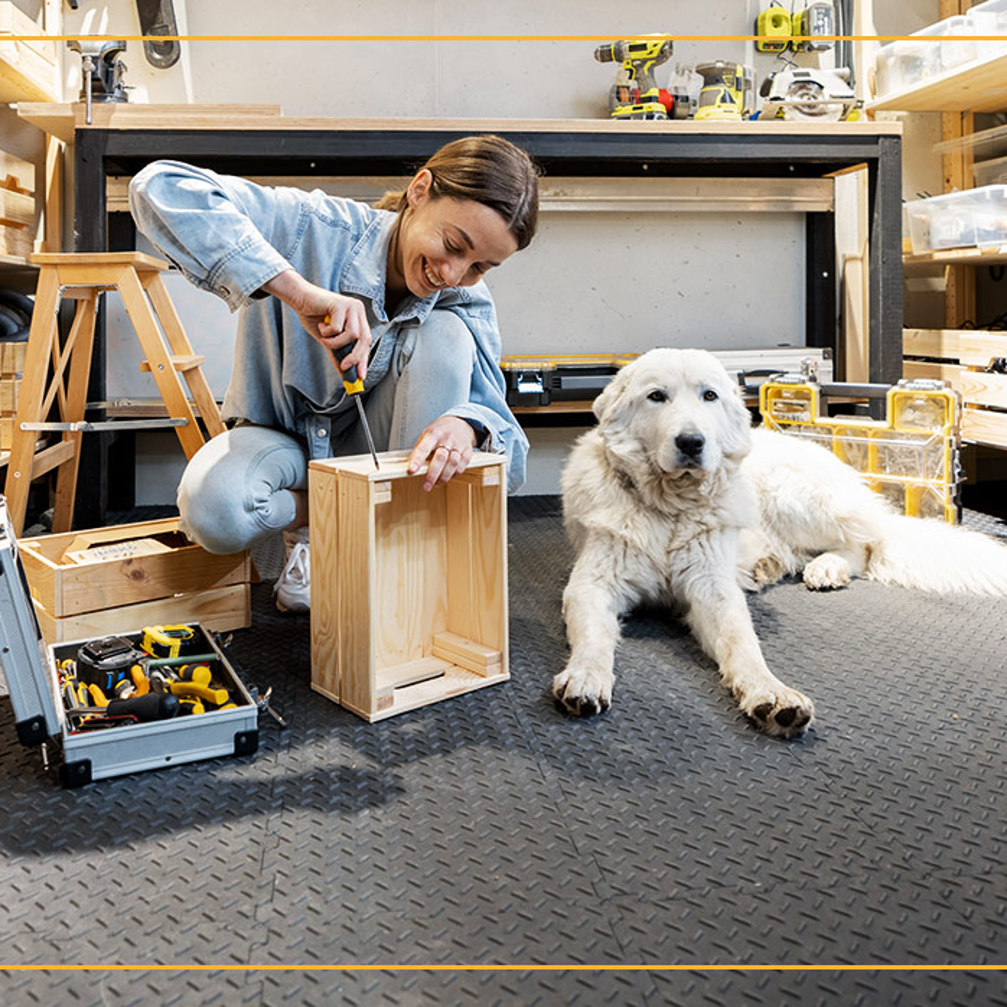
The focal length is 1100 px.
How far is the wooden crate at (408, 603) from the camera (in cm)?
161.6
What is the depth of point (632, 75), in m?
3.166
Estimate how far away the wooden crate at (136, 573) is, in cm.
186.9
